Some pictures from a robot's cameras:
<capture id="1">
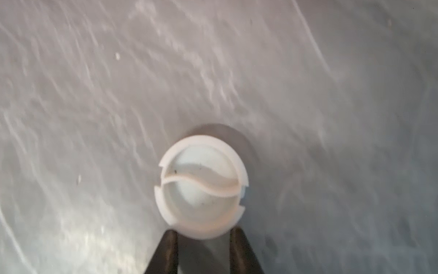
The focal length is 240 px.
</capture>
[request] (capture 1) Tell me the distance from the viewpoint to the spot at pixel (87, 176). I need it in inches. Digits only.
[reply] 4.1
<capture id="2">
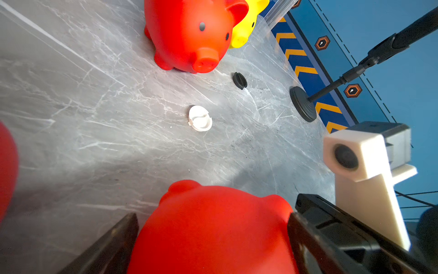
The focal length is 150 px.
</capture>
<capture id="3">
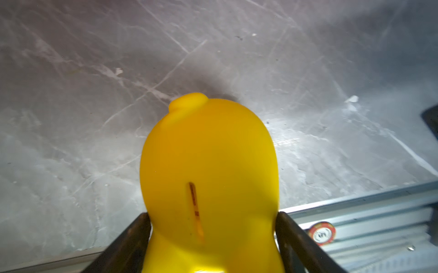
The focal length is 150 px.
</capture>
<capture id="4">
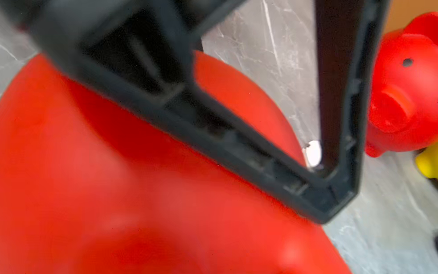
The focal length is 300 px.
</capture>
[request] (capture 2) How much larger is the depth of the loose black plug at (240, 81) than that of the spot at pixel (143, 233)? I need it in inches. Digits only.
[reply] 9.0
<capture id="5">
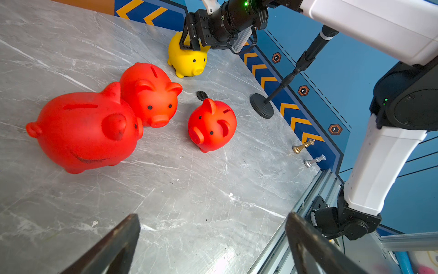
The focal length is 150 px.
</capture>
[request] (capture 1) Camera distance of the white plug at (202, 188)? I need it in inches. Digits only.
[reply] 3.9
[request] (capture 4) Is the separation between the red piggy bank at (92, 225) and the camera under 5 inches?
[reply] yes
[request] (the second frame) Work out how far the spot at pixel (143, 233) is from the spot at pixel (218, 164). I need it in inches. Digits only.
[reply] 5.1
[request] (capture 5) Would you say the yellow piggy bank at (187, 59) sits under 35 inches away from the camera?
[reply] yes
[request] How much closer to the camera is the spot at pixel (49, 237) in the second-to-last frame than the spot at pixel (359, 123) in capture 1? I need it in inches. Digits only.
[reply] 1.6
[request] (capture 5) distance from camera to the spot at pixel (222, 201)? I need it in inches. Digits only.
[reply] 13.2
